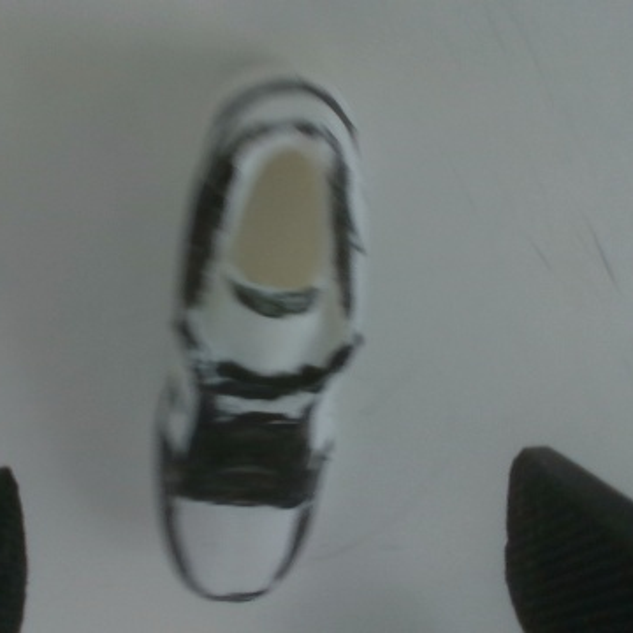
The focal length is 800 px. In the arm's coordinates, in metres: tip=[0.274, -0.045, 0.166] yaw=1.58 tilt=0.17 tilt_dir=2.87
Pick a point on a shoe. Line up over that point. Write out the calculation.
Shoe: at (266, 315)
Where the gripper would land: (242, 355)
Error right in the picture ≈ 0.006 m
Error up in the picture ≈ 0.011 m
Picture right, in the arm's axes = (cos(yaw), sin(yaw)) = (cos(1.58), sin(1.58)) = (-0.009, 1.000)
Picture up, in the arm's axes = (-sin(yaw), cos(yaw)) = (-1.000, -0.009)
Move = error right × picture right + error up × picture up = 0.006 × (-0.009, 1.000) + 0.011 × (-1.000, -0.009) = (-0.011, 0.006) m
New position = tip + move = (0.274, -0.045) + (-0.011, 0.006) = (0.263, -0.039) m
Length of the move = √((-0.011)² + 0.006²) = 0.013 m
Lined up before the move (within 0.02 m)? 0.013 < 0.02, so yes
